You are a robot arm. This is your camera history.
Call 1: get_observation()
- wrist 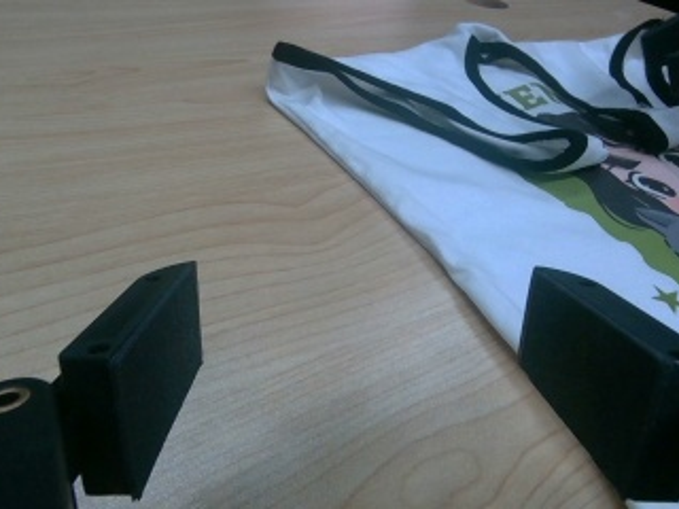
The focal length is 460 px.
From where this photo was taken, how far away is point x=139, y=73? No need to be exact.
0.28 metres
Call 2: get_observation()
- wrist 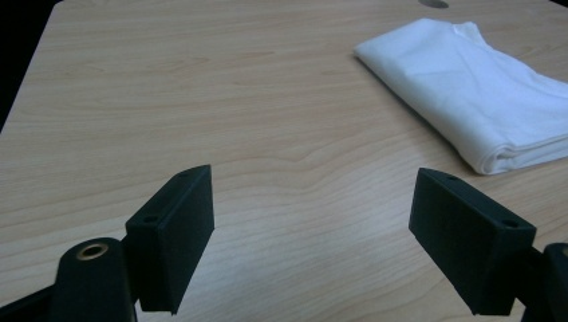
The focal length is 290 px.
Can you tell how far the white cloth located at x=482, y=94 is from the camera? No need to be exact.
0.24 metres
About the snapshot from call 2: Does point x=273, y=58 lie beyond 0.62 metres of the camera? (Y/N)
N
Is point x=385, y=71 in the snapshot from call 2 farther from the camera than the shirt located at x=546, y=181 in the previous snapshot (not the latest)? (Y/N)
Y
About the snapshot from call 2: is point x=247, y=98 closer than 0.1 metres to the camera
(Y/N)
N
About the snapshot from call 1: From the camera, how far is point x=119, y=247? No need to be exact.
0.17 metres
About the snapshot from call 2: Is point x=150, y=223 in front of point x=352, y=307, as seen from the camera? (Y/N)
Y
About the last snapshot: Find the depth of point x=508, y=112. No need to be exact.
0.24 metres
